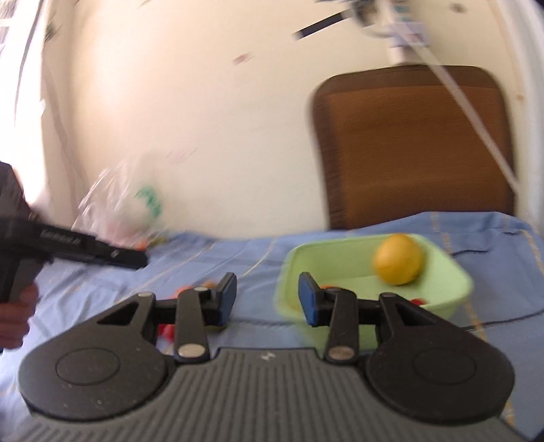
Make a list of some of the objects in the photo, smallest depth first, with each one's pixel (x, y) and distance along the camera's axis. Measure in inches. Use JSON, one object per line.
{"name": "yellow round fruit", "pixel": [399, 260], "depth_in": 9.7}
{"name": "light green plastic basket", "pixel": [346, 263], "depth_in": 12.5}
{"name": "brown mesh chair", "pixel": [394, 143], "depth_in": 14.2}
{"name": "clear plastic bag", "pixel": [123, 207], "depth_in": 22.3}

